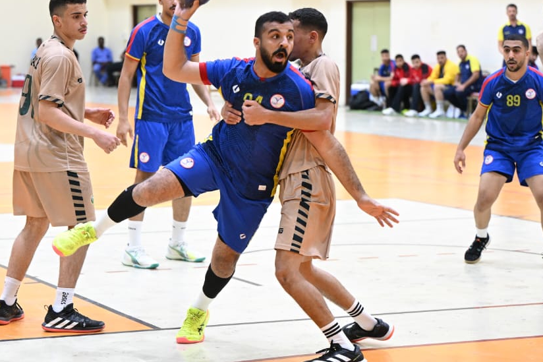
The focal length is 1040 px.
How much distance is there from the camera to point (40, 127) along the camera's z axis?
6307 millimetres

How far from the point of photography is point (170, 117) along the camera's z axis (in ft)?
27.7

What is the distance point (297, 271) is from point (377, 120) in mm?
18399

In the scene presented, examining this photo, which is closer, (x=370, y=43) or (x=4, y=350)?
(x=4, y=350)

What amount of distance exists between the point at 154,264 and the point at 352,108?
19410mm

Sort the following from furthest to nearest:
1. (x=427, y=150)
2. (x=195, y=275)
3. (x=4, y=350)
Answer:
(x=427, y=150)
(x=195, y=275)
(x=4, y=350)

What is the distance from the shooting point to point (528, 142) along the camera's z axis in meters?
8.58

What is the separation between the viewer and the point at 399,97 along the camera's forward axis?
2567cm

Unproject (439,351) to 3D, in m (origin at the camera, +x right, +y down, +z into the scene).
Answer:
(0.94, 0.95, 5.92)

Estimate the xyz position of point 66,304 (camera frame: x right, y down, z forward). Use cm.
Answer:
(-124, 75, 628)

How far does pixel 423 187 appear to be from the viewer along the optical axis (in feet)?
42.8

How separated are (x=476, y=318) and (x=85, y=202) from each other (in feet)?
8.40

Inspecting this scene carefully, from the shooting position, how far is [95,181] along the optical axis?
13.3m

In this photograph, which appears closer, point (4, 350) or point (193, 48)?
point (4, 350)

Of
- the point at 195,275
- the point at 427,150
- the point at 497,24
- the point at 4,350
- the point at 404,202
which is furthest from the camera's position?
the point at 497,24

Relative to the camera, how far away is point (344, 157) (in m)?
5.65

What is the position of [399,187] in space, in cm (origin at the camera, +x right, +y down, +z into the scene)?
(159, 8, 1301)

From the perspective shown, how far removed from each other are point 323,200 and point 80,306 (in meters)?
2.05

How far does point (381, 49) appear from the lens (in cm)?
2785

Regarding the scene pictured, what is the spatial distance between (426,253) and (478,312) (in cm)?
202

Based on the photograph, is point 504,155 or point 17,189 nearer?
point 17,189

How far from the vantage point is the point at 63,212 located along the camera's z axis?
20.6ft

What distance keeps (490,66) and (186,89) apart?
16663 millimetres
